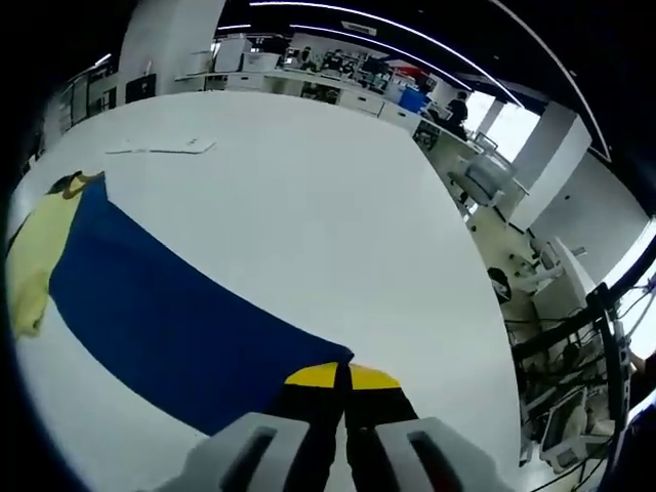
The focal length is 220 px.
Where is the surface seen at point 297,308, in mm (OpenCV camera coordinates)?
(-29, 32, 148)

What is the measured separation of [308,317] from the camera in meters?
0.14

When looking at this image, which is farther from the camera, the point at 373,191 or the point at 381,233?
the point at 373,191

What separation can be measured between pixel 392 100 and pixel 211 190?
245.5cm

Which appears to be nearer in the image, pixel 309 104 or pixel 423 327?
pixel 423 327

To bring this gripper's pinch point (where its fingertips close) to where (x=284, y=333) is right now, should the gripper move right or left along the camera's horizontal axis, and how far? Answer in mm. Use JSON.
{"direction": "left", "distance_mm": 44}

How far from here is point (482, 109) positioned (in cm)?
366.3

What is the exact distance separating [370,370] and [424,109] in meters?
2.50

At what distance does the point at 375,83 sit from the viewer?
3.73 m

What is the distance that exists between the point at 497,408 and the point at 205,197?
362 millimetres

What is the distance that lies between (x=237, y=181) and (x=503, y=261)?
253.0cm

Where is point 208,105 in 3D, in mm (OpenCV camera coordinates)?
(-367, -443, 404)

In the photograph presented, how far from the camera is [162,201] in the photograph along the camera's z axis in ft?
0.54

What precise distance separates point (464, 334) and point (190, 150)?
1.388ft

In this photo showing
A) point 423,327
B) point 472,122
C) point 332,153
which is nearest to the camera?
point 423,327

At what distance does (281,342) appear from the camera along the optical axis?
11.9 cm

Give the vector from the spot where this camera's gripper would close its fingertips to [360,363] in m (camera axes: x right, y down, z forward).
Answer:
(0.003, 0.013, 0.007)

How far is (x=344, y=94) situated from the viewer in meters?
1.54

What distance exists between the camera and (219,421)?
79 mm

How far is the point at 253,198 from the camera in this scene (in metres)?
0.21

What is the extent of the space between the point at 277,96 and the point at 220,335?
0.79m

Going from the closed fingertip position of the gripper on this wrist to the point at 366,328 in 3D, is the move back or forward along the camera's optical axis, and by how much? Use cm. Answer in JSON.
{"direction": "forward", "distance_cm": 2.5}

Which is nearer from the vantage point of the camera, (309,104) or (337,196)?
(337,196)

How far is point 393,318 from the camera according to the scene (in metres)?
0.17

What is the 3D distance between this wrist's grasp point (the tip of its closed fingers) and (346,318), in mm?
30

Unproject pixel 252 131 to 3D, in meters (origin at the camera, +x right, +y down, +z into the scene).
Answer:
(-0.157, -0.237, 0.318)

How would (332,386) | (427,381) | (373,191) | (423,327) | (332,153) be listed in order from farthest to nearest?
(332,153) → (373,191) → (423,327) → (427,381) → (332,386)
